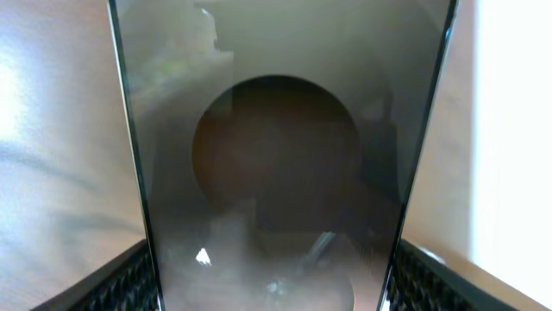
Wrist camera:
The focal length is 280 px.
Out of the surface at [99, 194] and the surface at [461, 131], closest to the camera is the surface at [99, 194].
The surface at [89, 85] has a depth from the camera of 19.2 centimetres.
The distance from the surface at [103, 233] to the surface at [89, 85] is 12.5 centimetres.
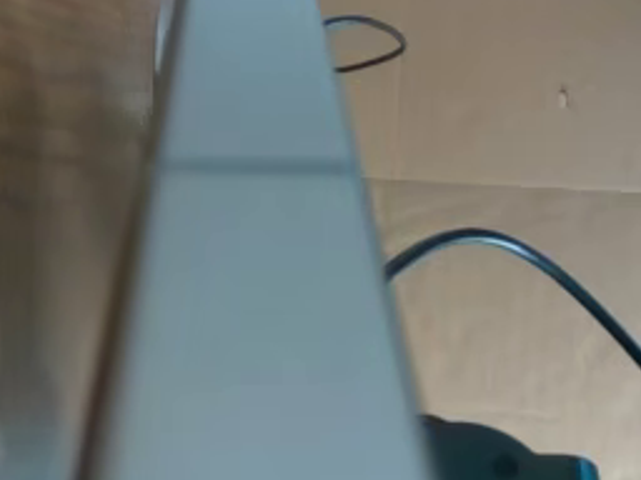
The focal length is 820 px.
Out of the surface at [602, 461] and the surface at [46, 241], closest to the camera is the surface at [46, 241].
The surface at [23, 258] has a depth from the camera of 30.8 centimetres.
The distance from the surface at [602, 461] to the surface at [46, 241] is 94.7 centimetres.
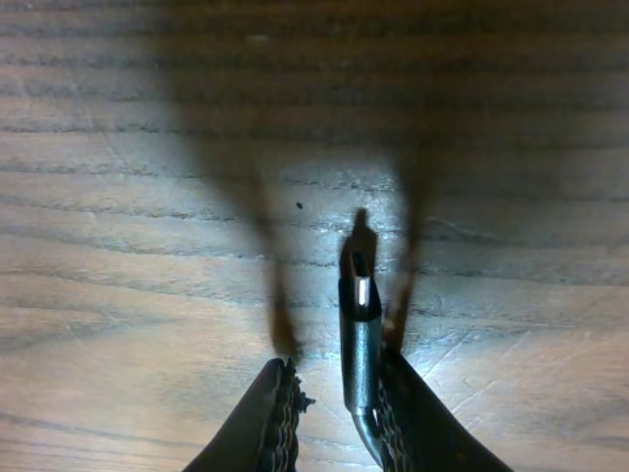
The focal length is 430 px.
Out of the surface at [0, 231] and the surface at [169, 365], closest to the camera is the surface at [0, 231].
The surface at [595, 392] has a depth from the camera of 9.6 centimetres.
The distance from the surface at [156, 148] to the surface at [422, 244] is 4.3 centimetres.
